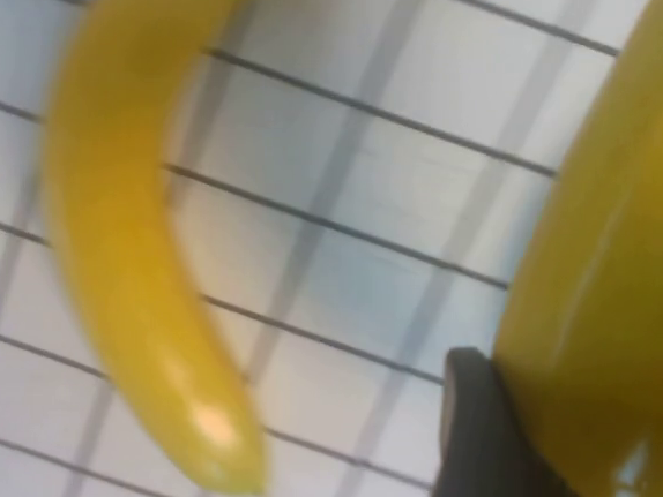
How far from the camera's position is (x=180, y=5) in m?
0.197

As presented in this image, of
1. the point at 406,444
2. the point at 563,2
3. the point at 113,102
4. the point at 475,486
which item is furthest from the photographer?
the point at 406,444

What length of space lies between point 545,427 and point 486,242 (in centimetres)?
15.5

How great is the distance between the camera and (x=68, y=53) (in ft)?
0.688

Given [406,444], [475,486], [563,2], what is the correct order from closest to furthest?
[475,486] → [563,2] → [406,444]

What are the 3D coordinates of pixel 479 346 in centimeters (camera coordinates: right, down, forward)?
(5.3, 3.5, 24.8)

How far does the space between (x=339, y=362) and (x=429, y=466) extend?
0.186 metres

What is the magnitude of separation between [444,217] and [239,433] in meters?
0.100

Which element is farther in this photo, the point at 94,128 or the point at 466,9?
the point at 466,9

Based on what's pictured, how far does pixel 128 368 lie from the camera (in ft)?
0.706

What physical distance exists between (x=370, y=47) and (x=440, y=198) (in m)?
0.055

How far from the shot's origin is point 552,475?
0.069m

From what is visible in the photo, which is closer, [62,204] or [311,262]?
[62,204]

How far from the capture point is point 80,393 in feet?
0.880

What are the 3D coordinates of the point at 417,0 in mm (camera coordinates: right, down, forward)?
(28, -80, 230)

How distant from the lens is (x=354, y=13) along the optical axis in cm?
23.3

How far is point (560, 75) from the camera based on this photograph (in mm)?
230

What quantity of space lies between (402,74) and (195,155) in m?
0.076

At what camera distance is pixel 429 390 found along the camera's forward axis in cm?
25.3

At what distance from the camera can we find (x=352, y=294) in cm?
24.9

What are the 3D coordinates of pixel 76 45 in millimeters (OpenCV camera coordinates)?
(-74, -59, 207)

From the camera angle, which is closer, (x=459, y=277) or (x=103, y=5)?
(x=103, y=5)

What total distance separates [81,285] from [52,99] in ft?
0.183
